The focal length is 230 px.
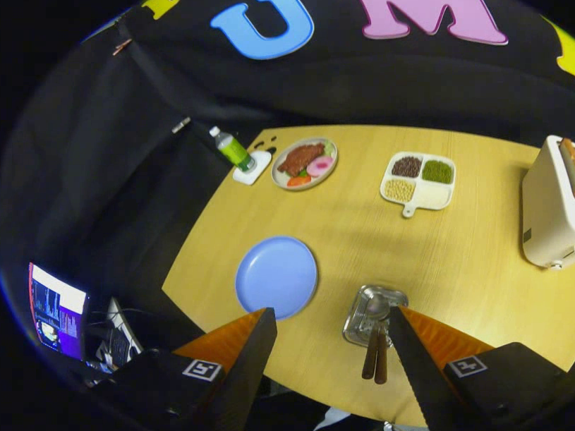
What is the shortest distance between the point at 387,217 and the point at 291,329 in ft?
1.04

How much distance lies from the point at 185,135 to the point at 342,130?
0.74 meters

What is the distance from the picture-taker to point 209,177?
44.34 inches

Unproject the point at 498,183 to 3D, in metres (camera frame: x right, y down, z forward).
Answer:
(0.440, -0.089, 0.336)

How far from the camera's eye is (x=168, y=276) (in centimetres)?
69.3

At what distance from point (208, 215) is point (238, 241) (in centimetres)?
20.8

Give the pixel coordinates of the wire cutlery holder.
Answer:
(370, 315)

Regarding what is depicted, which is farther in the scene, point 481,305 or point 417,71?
point 417,71

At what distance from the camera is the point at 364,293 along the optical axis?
30.8cm

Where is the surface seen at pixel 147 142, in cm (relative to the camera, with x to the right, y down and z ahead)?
(-65.0, -37.1, 85.7)

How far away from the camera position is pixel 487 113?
391mm

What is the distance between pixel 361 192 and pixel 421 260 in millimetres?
227

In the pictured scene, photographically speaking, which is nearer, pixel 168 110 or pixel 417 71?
pixel 417 71

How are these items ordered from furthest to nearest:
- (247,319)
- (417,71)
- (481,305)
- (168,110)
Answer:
1. (168,110)
2. (417,71)
3. (481,305)
4. (247,319)

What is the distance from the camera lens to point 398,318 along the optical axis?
0.12 m

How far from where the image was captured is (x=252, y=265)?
521 millimetres

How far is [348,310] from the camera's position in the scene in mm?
364

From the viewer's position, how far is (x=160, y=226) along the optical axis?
985 millimetres
